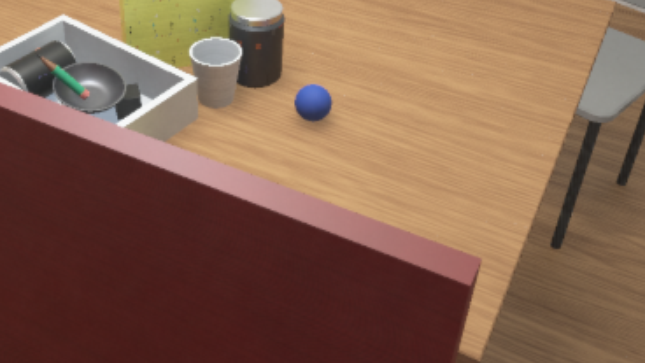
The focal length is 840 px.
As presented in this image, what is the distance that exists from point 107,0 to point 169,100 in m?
0.452

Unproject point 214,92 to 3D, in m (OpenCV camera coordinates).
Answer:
(-0.167, -0.138, 1.281)

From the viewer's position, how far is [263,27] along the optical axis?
1.283 meters

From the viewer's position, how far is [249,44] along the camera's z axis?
1.296 meters

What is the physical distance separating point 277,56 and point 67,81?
33.7 centimetres

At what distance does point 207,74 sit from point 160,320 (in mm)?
751

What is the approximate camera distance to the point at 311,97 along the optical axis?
1.261 m

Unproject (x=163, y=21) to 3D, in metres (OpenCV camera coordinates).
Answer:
(-0.255, -0.257, 1.318)

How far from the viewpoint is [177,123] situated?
1.243m

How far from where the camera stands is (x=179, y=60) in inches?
54.21

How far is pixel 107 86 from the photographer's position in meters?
1.256

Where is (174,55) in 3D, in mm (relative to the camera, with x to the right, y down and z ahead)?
(-246, -209, 1367)

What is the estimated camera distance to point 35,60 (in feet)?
4.068

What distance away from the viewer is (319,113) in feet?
4.163

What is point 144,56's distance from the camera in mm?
1269

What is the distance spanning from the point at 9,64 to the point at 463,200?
27.52 inches

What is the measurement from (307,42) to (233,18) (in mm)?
215
